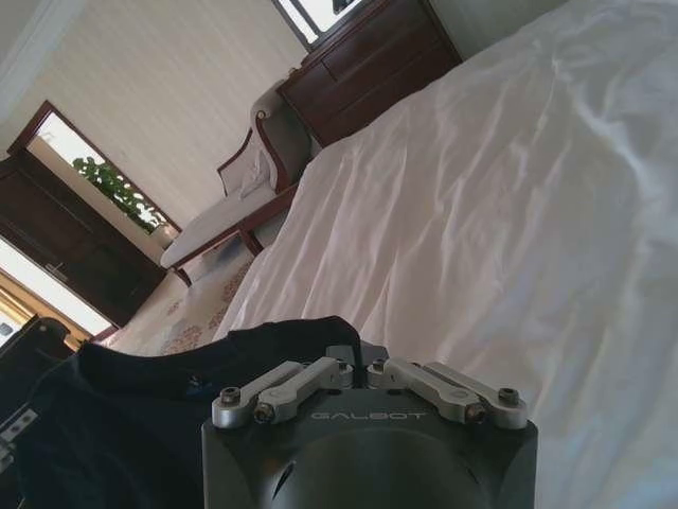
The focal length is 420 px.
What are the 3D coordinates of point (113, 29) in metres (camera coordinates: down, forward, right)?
(-1.817, 3.248, -1.748)

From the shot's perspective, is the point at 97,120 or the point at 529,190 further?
the point at 97,120

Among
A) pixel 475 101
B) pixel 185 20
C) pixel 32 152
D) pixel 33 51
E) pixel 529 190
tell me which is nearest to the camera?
pixel 529 190

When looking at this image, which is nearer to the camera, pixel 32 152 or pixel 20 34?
pixel 20 34

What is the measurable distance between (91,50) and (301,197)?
318.6 centimetres

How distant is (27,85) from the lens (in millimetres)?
3664

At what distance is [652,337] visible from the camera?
1.219 ft

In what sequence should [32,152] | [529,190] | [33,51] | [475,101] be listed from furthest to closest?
[32,152] > [33,51] > [475,101] > [529,190]

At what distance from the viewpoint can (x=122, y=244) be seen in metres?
4.636

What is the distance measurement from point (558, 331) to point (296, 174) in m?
2.786

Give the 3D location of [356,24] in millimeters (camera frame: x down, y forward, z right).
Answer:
(-1450, 2555, 137)

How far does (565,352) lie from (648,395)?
0.261ft

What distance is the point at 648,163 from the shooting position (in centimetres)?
50.9

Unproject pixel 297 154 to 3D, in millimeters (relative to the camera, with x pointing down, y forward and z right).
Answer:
(-785, 3130, -281)

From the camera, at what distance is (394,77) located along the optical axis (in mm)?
2702

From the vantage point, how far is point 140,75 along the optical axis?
3444mm

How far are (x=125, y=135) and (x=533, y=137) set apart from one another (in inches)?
154.72

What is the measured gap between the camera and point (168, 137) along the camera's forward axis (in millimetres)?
3736

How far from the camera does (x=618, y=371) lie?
36.6cm

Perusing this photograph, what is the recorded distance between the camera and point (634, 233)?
457mm

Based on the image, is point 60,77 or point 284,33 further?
point 60,77

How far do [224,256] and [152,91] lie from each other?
1.534 metres

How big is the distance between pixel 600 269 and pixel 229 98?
3.475 metres
